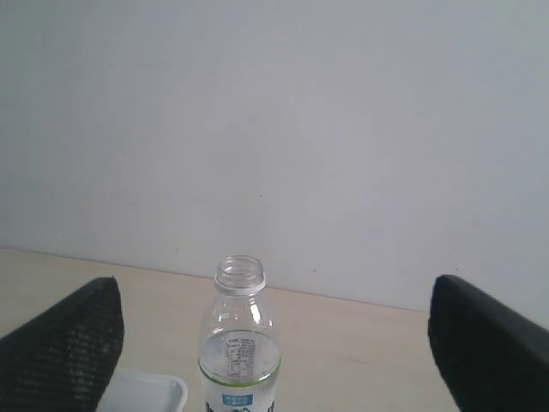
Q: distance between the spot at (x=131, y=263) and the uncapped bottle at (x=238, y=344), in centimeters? 47.9
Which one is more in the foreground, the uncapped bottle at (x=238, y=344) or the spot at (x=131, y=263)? uncapped bottle at (x=238, y=344)
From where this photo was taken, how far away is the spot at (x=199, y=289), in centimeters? 70.1
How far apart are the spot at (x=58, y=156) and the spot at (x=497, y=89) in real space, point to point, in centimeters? 65.9
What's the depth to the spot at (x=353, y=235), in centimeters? 64.9
